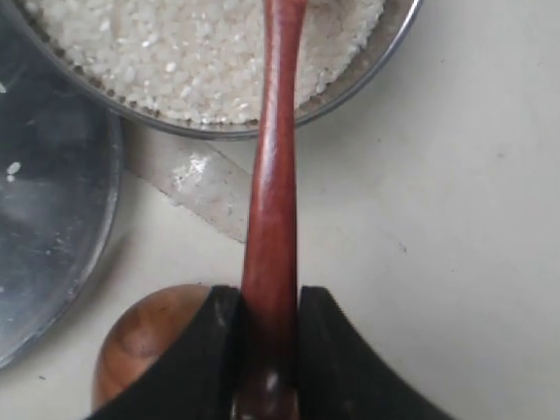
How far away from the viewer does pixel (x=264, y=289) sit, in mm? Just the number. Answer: 112
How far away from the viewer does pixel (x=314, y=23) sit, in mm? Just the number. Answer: 167
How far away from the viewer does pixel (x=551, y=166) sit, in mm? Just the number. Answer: 289
